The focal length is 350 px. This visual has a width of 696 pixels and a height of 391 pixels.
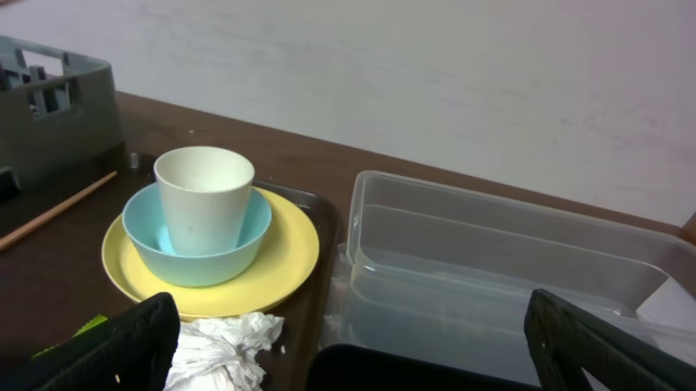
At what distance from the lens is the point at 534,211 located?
0.324 meters

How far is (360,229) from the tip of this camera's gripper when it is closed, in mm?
151

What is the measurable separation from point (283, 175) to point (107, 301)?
0.858 feet

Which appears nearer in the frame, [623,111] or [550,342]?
[550,342]

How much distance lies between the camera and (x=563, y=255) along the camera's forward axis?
13.74 inches

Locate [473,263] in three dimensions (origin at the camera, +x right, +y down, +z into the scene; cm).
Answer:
(13.6, 7.3, 37.1)

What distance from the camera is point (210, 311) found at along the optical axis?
271 mm

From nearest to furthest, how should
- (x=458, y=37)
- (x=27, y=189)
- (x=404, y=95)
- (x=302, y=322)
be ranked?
1. (x=302, y=322)
2. (x=27, y=189)
3. (x=458, y=37)
4. (x=404, y=95)

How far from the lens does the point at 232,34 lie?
54.8cm

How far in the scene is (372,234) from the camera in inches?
14.08

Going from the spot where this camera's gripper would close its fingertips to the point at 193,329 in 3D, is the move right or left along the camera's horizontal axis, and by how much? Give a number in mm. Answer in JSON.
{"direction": "left", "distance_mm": 101}

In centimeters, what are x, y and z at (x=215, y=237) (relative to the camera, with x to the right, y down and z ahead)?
(-10.6, 3.6, 29.0)

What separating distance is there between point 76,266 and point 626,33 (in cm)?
69.8

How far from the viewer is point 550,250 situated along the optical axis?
34.7cm

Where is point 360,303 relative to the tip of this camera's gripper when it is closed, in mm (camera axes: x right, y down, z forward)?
(11, 38, 139)

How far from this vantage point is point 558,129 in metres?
0.556

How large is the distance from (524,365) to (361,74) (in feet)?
1.463

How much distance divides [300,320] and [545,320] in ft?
0.761

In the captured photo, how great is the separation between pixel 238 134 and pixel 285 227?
27.0 centimetres

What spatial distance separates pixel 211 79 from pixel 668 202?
0.797 metres

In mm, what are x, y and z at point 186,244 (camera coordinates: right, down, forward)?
(-133, 43, 295)

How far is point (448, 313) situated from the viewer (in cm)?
22.7

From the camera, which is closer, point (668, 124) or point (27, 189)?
point (27, 189)

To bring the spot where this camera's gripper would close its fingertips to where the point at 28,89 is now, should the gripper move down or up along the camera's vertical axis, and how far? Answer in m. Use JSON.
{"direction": "up", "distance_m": 0.135}

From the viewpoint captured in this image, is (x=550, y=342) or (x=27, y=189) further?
(x=27, y=189)

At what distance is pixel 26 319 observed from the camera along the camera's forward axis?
0.241 meters

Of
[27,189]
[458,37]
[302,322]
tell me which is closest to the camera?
[302,322]
